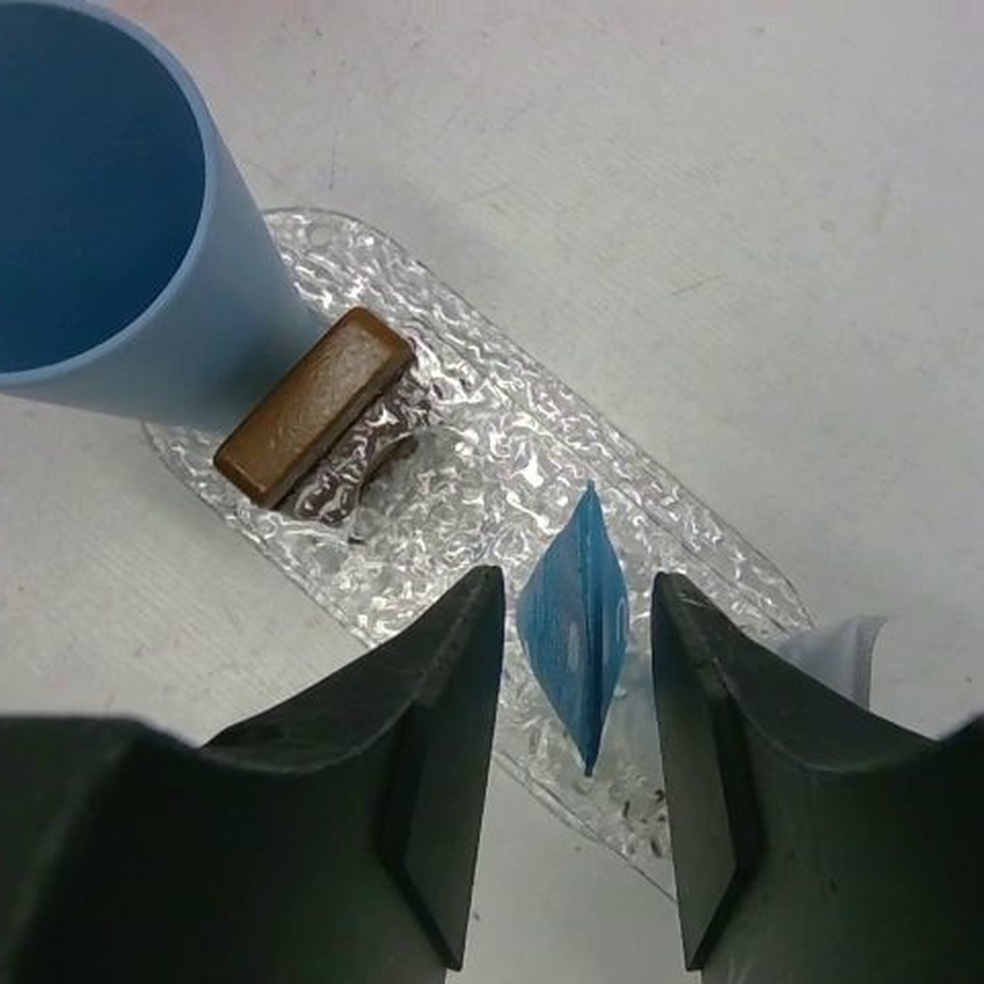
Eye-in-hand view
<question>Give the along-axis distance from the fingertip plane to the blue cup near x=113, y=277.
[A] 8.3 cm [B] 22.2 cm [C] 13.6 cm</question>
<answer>C</answer>
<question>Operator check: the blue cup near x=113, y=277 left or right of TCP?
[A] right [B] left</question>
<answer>B</answer>
